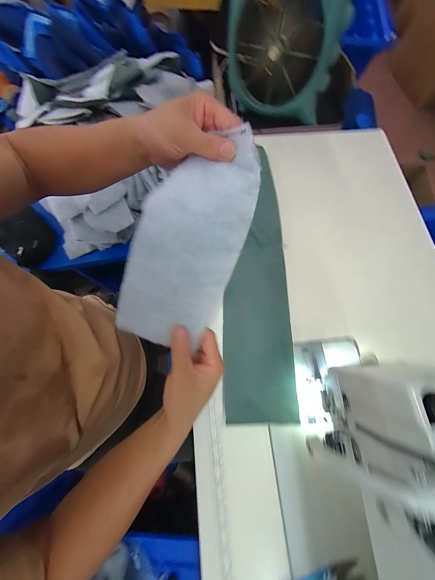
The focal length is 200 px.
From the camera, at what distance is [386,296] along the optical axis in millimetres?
436

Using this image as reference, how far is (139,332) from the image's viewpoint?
0.876ft

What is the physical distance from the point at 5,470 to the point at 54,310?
185 millimetres

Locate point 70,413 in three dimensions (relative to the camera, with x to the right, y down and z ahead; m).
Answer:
(-0.210, 0.177, 0.279)

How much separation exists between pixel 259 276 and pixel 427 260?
0.336 metres

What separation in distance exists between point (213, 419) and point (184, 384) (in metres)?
0.132

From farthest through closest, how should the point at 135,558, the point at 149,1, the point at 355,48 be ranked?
the point at 355,48 > the point at 149,1 > the point at 135,558

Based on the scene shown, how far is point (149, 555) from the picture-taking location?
18.12 inches

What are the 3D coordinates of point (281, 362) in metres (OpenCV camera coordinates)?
(0.113, 0.128, 0.345)

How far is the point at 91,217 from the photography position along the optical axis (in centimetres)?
54.5

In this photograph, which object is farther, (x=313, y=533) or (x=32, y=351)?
(x=313, y=533)

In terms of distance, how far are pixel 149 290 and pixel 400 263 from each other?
1.673ft

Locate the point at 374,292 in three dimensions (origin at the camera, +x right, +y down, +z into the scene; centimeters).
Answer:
(36.1, 0.6, 44.9)

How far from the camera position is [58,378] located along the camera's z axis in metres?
0.264

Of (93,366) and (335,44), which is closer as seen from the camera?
(93,366)

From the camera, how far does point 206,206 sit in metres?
0.209

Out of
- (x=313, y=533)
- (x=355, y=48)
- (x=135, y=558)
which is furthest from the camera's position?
(x=355, y=48)

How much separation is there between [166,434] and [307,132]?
0.698 m

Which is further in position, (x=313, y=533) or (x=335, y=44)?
(x=335, y=44)

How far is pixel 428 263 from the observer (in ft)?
1.272

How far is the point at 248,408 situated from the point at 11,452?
28.1 centimetres

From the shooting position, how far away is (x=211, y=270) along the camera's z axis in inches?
8.60

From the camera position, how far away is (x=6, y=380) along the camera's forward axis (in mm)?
208
